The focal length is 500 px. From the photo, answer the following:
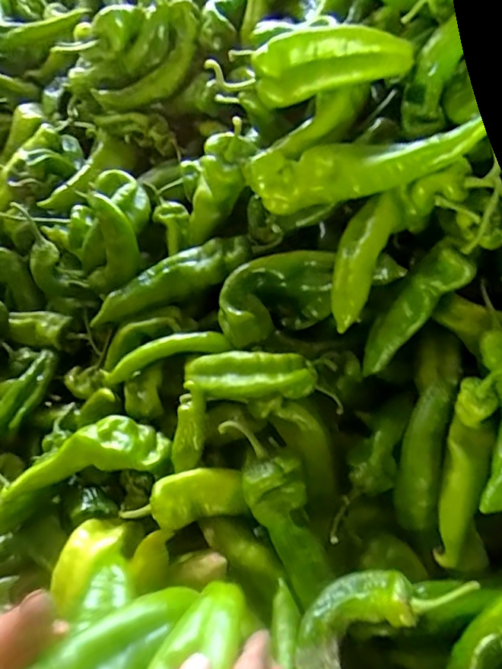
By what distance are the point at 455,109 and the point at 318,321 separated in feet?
0.775

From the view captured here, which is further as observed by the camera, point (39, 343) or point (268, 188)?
point (39, 343)

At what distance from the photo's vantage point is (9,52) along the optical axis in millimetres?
743

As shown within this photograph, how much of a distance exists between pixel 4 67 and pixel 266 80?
52.1 cm

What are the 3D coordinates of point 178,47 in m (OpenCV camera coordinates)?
(-0.089, -0.353, 0.611)

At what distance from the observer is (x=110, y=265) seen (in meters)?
0.530

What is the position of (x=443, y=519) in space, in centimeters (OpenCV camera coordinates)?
(16.2, 15.6, 41.9)

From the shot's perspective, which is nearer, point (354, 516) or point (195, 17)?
point (354, 516)

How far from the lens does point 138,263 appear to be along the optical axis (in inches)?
21.05

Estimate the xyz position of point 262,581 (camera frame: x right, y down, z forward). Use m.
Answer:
(0.010, 0.208, 0.418)

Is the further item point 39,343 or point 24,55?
point 24,55

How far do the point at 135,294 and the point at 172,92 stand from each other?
0.898 ft

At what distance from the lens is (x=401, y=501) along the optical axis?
1.407 ft

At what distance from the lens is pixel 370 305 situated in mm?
530

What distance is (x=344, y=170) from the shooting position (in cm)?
43.0

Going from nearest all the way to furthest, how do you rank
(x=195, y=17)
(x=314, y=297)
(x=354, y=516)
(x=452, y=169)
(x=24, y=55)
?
(x=452, y=169)
(x=354, y=516)
(x=314, y=297)
(x=195, y=17)
(x=24, y=55)

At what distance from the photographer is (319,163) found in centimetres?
44.1

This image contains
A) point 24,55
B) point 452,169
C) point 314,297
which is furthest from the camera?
point 24,55

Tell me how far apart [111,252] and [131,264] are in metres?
0.024

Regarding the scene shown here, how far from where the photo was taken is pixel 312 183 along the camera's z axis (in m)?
0.446

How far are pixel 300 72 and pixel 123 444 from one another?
0.372 metres

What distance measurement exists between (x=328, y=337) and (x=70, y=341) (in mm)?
326

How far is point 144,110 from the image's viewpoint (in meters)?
0.619
